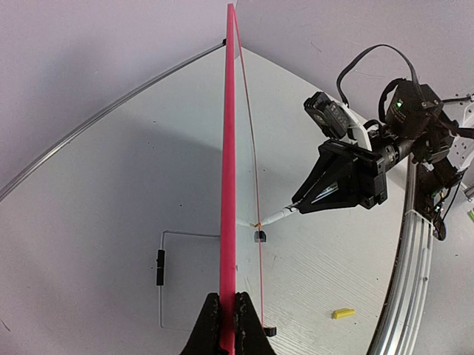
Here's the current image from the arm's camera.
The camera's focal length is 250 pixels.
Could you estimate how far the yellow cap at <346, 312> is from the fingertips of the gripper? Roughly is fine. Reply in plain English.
It's 38 centimeters.
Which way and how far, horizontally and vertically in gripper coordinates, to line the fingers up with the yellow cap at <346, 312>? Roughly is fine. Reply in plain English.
Move the gripper 20 centimeters right and 29 centimeters down.
